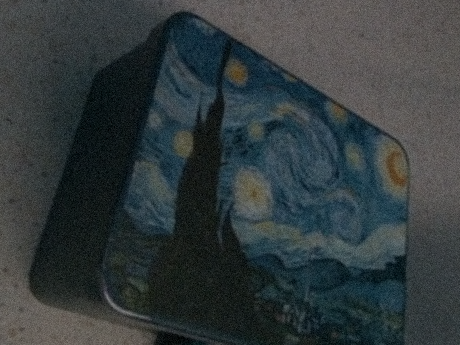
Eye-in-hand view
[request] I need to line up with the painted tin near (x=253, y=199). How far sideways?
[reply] 1.5 centimeters to the right
